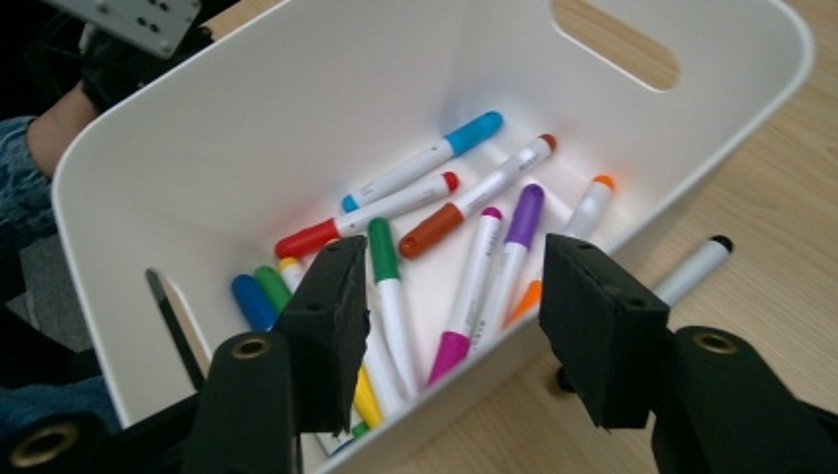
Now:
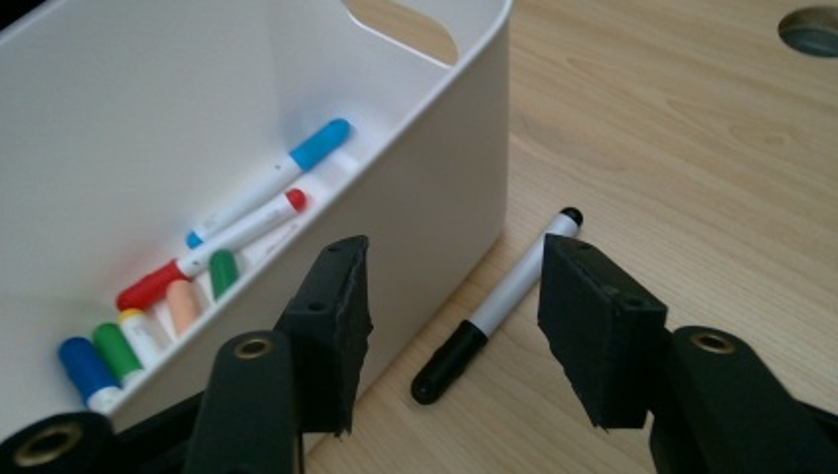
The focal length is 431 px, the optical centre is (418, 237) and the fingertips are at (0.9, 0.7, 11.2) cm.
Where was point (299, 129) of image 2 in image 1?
[454, 116]
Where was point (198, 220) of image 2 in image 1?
[354, 186]
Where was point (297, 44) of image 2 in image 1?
[482, 39]
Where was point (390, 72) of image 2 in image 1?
[572, 80]
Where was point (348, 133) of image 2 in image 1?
[500, 126]
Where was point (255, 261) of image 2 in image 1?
[405, 232]
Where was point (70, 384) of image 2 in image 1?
[242, 314]
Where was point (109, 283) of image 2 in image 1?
[272, 231]
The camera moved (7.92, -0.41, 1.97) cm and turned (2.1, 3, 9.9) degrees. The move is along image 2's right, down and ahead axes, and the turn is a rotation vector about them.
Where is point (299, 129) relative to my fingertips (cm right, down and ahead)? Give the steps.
In image 1: (454, 116)
Lens distortion: small
Corrected for the turn = (454, 116) rotated by (-2.1, -3, -9.9) degrees = (412, 131)
Shift in x = 412 − 299 = 113 px
Pixels from centre = 412 − 418 = -6 px
Depth = (focal length × move right − pixels from centre × move ahead) ÷ shift = (431 × 7.92 − (-6) × 1.97) ÷ 113 = (3413.52 − (-11.82)) ÷ 113 = 3425.34 ÷ 113 = 30.3 cm
Right of the camera = (x − centre x) × depth ÷ focal length = (299 − 418) × 30.3 ÷ 431 = -8.4 cm
Down from the camera = (y − centre y) × depth ÷ focal length = (129 − 237) × 30.3 ÷ 431 = -7.6 cm
Offset = (right, down, depth) − fingertips = (-8.4, -7.6, 30.3) − (0.9, 0.7, 11.2) = (-9.3, -8.3, 19.1) cm
If I closed now, would that point be between the fingertips? no
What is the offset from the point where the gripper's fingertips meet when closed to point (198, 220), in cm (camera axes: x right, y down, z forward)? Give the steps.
In image 1: (354, 186)
Lens distortion: small
Corrected for the turn = (354, 186) rotated by (-2.1, -3, -9.9) degrees = (325, 215)
Shift in x = 325 − 198 = 127 px
Pixels from centre = 325 − 418 = -93 px
Depth = (focal length × move right − pixels from centre × move ahead) ÷ shift = (431 × 7.92 − (-93) × 1.97) ÷ 127 = (3413.52 − (-183.21)) ÷ 127 = 3596.73 ÷ 127 = 28.3 cm
Right of the camera = (x − centre x) × depth ÷ focal length = (198 − 418) × 28.3 ÷ 431 = -14.4 cm
Down from the camera = (y − centre y) × depth ÷ focal length = (220 − 237) × 28.3 ÷ 431 = -1.1 cm
Offset = (right, down, depth) − fingertips = (-14.4, -1.1, 28.3) − (0.9, 0.7, 11.2) = (-15.3, -1.8, 17.1) cm
If I closed now, would that point be between the fingertips? no
